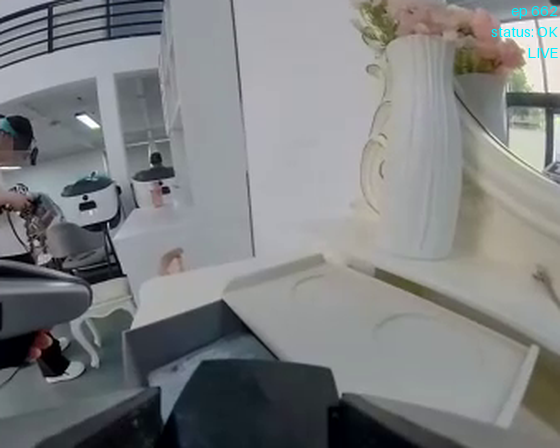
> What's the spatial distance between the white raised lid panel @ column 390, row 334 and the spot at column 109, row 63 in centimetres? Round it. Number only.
370
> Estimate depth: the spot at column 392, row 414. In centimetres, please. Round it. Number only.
7
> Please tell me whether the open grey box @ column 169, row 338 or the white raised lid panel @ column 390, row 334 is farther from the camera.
open grey box
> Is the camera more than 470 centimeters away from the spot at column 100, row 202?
no
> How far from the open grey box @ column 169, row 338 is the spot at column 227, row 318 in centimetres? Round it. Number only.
6
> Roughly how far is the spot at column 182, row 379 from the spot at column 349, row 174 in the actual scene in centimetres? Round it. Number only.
44
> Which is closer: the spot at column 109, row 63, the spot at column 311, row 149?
spot at column 311, row 149
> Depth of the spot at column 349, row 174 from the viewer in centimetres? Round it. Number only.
48
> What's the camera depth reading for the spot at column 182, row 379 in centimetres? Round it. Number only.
18
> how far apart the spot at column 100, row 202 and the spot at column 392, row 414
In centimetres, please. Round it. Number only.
260
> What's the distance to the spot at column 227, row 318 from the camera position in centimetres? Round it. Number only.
24
